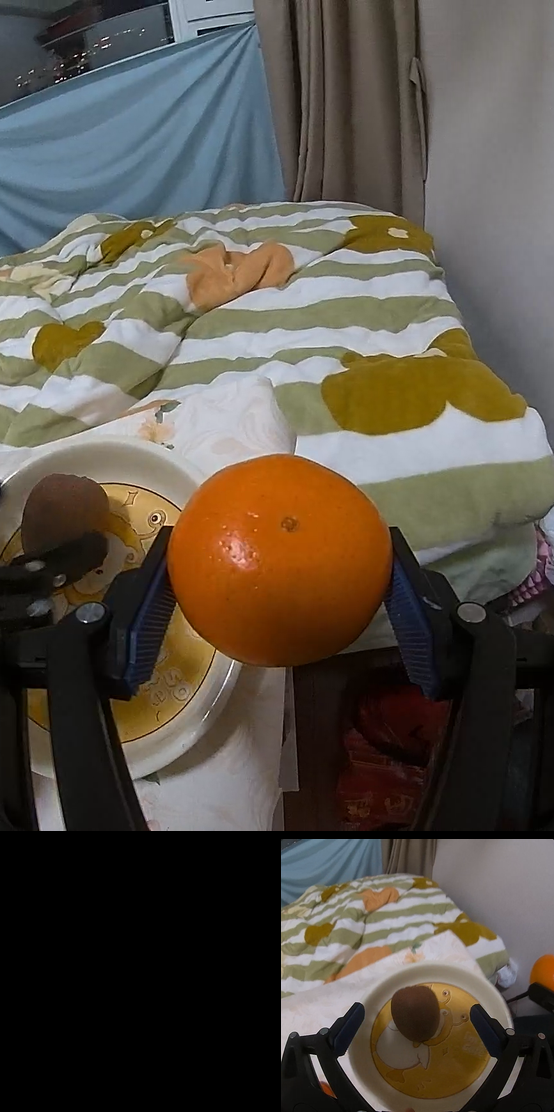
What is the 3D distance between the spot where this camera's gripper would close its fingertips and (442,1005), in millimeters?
51

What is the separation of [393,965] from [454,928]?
287mm

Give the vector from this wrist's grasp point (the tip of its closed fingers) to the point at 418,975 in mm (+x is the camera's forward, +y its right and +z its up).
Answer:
(34, 1, 27)

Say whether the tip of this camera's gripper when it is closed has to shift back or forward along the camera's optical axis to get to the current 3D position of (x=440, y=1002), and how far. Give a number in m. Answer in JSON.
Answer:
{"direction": "forward", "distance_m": 0.038}

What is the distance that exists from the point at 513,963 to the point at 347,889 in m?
1.072

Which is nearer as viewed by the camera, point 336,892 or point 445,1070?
point 445,1070

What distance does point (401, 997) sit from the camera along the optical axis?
0.127 metres

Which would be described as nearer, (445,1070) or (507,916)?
(445,1070)

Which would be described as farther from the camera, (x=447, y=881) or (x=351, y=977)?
(x=447, y=881)

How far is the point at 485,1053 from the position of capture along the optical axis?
13.7 centimetres

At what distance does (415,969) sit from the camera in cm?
16.0

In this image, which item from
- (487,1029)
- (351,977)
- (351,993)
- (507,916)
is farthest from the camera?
(507,916)

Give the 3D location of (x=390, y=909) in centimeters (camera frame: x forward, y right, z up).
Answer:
(55.9, -13.5, 31.6)

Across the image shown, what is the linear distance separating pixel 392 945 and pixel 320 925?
43.8cm

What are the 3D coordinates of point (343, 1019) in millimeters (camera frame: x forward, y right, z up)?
(79, -54, -33)

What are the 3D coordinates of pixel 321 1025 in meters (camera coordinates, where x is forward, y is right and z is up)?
(0.138, -0.137, -0.075)

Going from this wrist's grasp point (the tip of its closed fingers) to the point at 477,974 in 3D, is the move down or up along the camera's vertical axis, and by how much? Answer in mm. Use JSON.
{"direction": "up", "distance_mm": 28}

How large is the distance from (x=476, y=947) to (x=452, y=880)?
2.317 ft

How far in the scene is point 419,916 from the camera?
53.1 centimetres

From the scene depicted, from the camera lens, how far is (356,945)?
0.427 metres

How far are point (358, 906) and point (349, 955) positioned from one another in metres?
0.251

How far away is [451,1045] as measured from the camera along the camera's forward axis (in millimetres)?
143

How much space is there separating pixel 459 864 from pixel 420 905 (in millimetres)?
473

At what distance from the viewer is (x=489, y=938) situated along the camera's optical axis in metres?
0.370

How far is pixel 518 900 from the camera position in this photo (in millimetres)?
381

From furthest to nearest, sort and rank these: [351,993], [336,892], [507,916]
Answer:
[336,892]
[507,916]
[351,993]

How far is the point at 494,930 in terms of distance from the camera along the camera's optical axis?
23.70 inches
